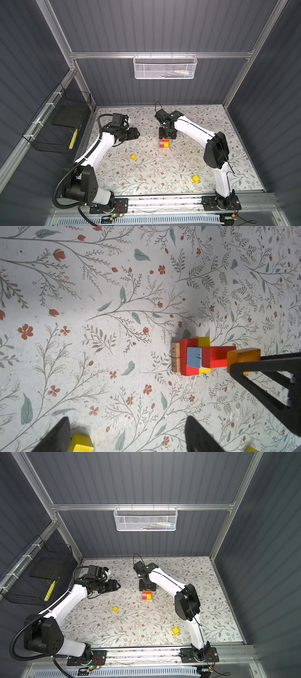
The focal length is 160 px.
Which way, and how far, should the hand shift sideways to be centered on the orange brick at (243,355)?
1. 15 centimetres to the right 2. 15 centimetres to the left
1
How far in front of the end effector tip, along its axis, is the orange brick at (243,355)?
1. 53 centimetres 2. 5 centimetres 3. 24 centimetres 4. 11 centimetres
4
